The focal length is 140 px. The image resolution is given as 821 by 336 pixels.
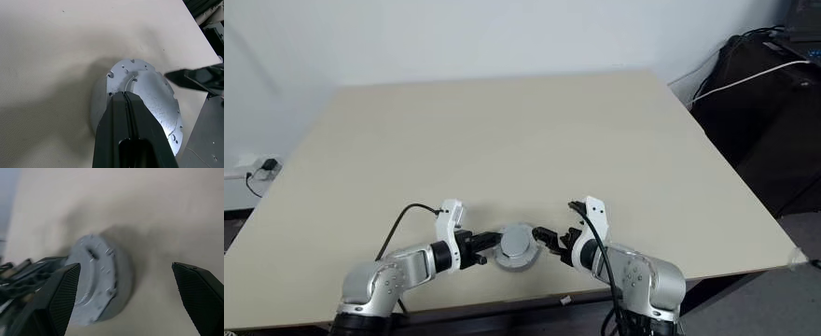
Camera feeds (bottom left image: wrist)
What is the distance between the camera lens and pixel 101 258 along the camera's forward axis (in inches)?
5.01

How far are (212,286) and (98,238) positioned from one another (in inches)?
3.82

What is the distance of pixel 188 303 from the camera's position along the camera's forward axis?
81 mm

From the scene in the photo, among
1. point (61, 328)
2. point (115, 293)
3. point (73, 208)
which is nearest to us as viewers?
point (61, 328)

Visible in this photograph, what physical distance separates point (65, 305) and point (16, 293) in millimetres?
106

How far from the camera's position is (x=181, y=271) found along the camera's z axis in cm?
8.8

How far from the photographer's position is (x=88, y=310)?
4.89 inches

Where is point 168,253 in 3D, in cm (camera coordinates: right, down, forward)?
(5.4, 0.1, 12.9)

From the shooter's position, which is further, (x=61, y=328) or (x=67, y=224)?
(x=67, y=224)

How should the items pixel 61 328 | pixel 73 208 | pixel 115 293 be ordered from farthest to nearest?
pixel 73 208 > pixel 115 293 > pixel 61 328

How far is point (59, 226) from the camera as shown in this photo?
28.0cm

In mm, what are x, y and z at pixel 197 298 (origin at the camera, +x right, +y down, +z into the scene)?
(46, 24, 72)

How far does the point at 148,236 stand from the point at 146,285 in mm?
51

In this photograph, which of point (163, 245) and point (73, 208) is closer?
point (163, 245)

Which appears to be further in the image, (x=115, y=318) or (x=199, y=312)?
(x=115, y=318)

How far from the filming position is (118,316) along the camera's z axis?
0.494ft

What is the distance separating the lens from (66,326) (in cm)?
7.4

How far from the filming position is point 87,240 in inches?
5.62

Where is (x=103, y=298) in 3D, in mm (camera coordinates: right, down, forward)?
(-6, 39, 118)

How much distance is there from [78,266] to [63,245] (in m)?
0.17

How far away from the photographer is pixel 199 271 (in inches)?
2.94

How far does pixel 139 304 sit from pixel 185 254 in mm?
65
